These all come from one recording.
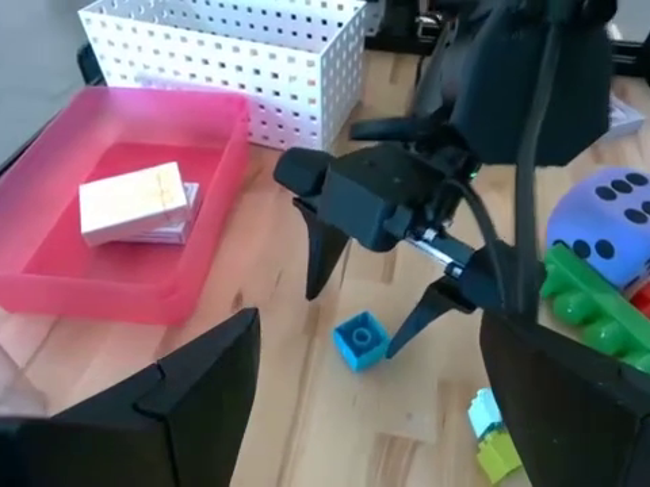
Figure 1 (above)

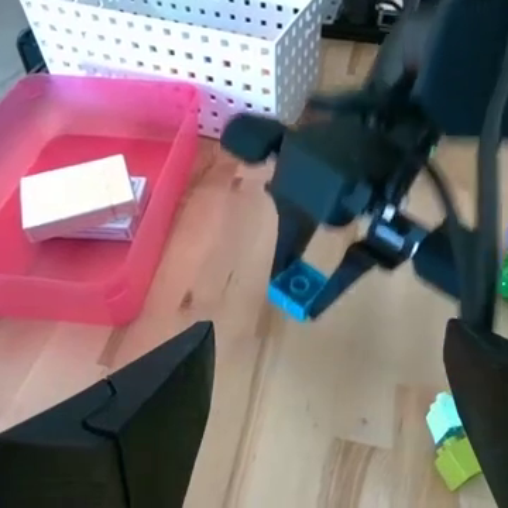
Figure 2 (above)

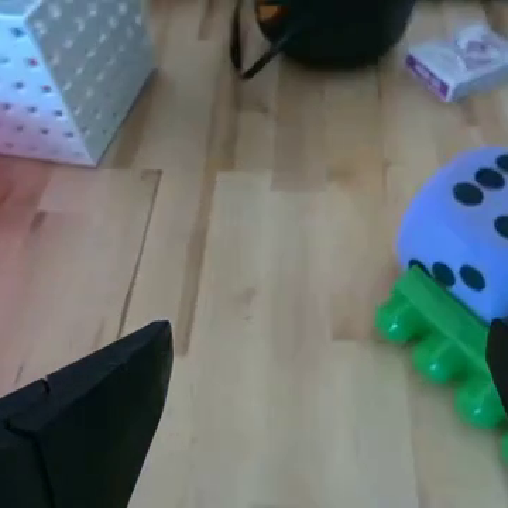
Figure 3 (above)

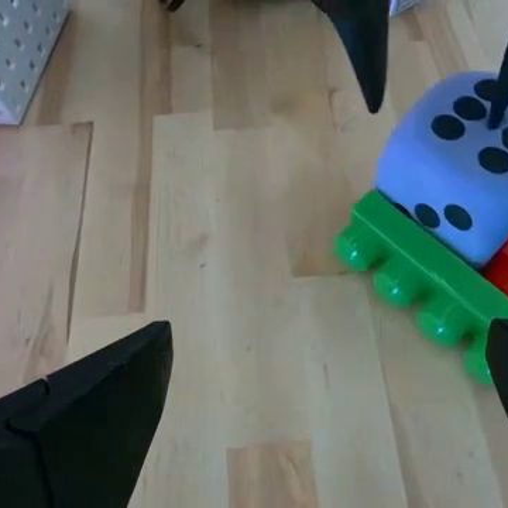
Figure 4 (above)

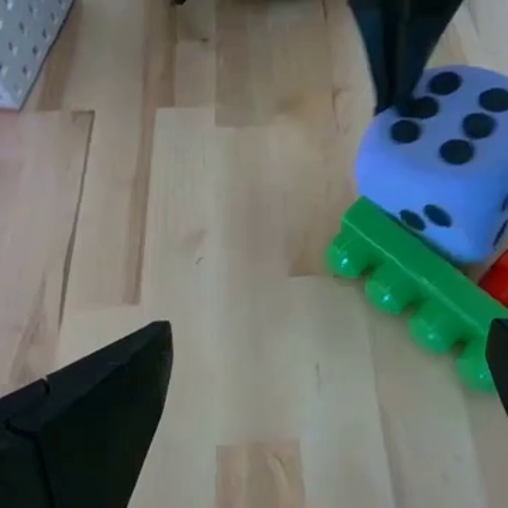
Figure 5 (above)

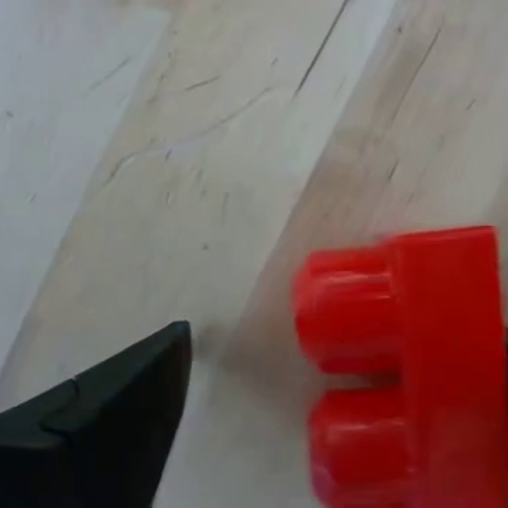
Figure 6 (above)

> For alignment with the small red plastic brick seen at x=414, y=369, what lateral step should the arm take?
1.2 cm right
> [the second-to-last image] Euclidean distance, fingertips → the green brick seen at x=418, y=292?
around 15.8 cm
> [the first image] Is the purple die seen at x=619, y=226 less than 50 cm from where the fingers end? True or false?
true
